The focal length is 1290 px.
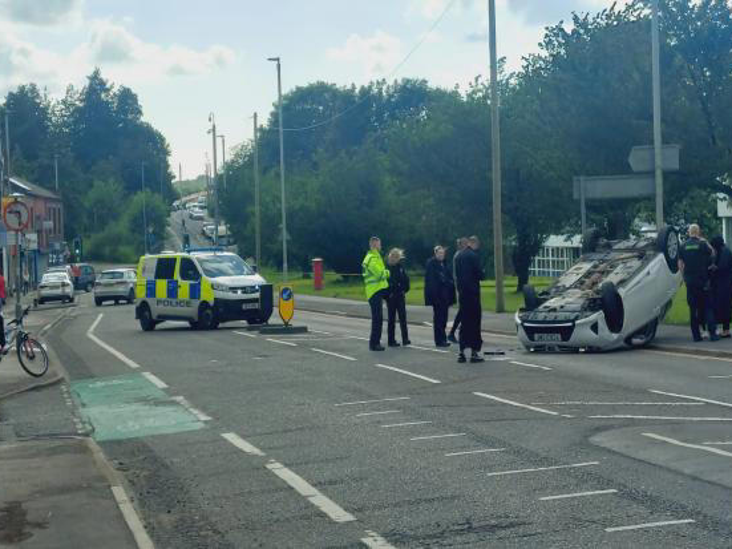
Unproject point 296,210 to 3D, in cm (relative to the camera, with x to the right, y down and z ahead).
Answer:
(-393, -362, 7347)

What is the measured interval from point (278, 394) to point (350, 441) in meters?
4.45

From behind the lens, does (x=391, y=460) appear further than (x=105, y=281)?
No

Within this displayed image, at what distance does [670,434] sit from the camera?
1148cm

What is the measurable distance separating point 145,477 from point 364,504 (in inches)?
94.7

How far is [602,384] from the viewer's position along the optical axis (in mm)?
15776

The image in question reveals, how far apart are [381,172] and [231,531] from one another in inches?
2535

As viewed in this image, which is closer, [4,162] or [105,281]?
[105,281]

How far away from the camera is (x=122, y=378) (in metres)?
19.6

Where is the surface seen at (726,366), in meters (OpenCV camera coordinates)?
(4.90, 1.25, 17.64)

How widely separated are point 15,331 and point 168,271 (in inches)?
416

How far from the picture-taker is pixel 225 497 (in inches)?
369

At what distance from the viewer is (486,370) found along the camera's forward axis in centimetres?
1809

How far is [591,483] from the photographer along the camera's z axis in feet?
30.5

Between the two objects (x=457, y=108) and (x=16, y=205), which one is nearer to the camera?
(x=16, y=205)

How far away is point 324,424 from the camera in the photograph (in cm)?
1313

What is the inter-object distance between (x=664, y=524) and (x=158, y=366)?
14.4 meters

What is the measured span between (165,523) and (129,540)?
751 millimetres

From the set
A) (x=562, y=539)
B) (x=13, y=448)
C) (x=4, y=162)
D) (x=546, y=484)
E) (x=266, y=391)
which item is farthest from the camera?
(x=4, y=162)

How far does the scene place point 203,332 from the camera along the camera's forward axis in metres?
30.5

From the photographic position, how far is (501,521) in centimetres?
816

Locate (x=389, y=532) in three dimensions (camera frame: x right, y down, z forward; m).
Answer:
(0.15, 1.59, 7.99)

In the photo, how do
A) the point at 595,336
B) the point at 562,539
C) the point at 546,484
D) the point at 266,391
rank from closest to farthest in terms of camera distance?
the point at 562,539 < the point at 546,484 < the point at 266,391 < the point at 595,336
